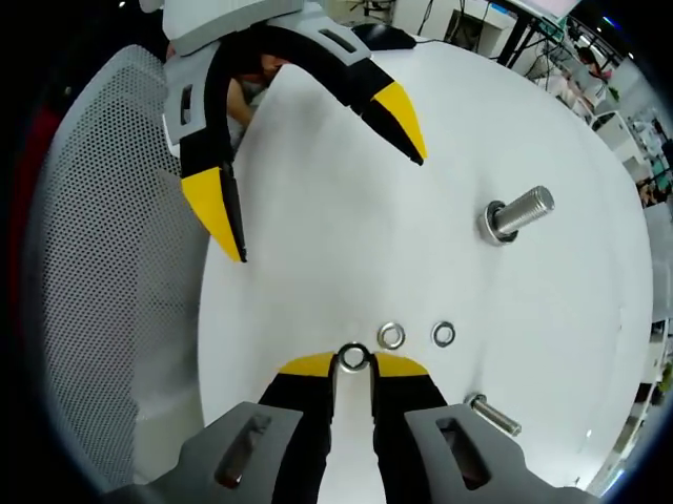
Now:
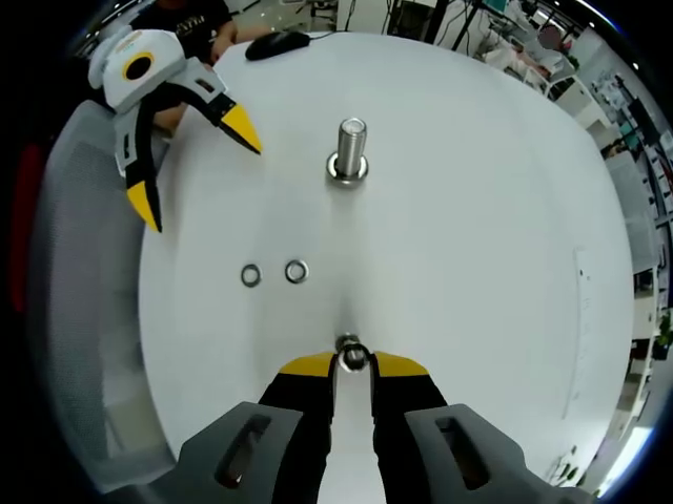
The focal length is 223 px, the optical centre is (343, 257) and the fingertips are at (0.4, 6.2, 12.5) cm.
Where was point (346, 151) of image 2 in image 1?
[514, 213]
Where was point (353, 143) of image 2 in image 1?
[535, 211]
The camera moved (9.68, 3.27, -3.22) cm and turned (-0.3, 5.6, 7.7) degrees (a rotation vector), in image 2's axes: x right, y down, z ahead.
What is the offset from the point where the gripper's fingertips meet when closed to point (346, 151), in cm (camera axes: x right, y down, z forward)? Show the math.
Match in image 1: (514, 213)
Lens distortion: too large to triangulate
Depth ~ 14.7 cm
Right of the camera ~ 0.2 cm
Down from the camera ~ -7.6 cm
From the fingertips = (right, down, depth) - fingertips = (0.2, -7.6, 14.7) - (0.4, 6.2, 12.5) = (-0.2, -13.8, 2.2) cm
Between the fingers? no
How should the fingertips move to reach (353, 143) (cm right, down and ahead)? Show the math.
Match in image 1: (535, 211)
Lens distortion: too large to triangulate
Depth ~ 13.5 cm
Right of the camera ~ 0.7 cm
Down from the camera ~ -7.6 cm
From the fingertips = (right, down, depth) - fingertips = (0.7, -7.6, 13.5) - (0.4, 6.2, 12.5) = (0.3, -13.8, 1.0) cm
Between the fingers? no
